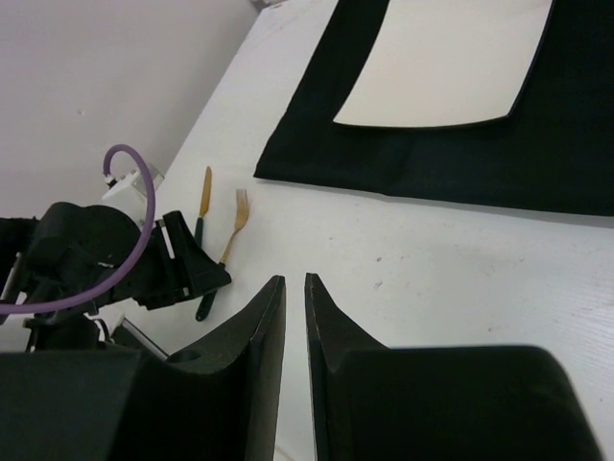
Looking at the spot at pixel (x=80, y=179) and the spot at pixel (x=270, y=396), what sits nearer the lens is the spot at pixel (x=270, y=396).
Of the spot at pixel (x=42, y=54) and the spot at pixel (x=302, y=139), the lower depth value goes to the spot at pixel (x=302, y=139).
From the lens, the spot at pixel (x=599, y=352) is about 258 millimeters away.
